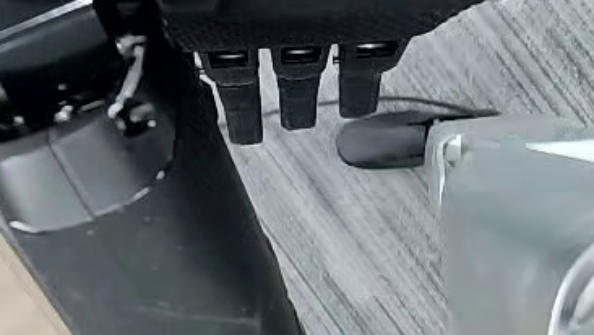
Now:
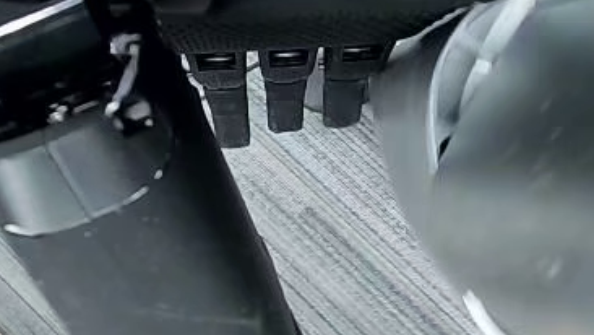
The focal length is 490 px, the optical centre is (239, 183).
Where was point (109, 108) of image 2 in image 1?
moved
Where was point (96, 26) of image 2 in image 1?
on the gripper
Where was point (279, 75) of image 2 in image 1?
moved
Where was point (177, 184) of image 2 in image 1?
on the gripper
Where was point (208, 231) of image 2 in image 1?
on the gripper
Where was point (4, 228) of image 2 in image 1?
on the gripper
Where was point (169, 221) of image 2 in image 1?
on the gripper
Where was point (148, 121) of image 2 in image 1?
on the gripper
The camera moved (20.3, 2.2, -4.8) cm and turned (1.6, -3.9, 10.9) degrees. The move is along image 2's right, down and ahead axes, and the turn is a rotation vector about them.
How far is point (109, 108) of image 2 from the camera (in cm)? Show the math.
Same point in image 1: it moved, so can't triangulate
Estimated depth ≈ 5.9 cm
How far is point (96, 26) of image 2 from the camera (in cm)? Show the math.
Same point in image 1: it moves with the camera, so can't triangulate
Estimated depth ≈ 5.7 cm
